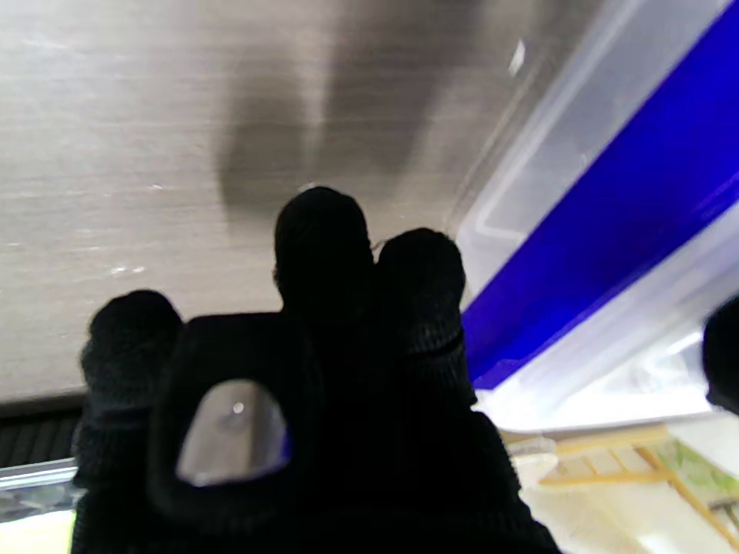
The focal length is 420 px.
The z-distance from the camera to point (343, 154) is 12.9 cm.
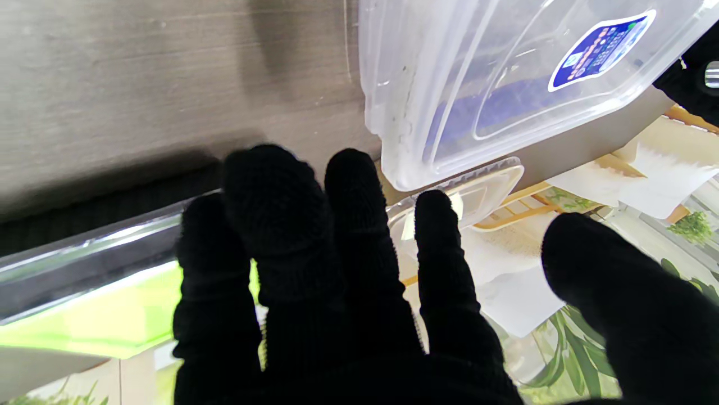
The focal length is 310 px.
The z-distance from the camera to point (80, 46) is 11.3 cm.
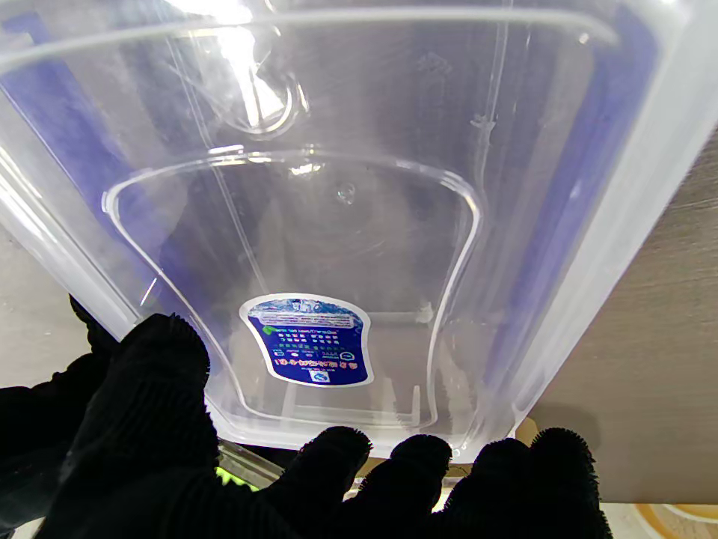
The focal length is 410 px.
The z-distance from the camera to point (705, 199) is 15.8 cm.
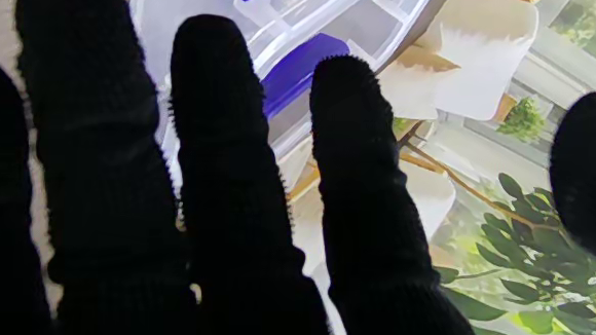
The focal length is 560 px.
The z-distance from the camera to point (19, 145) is 8.6 cm.
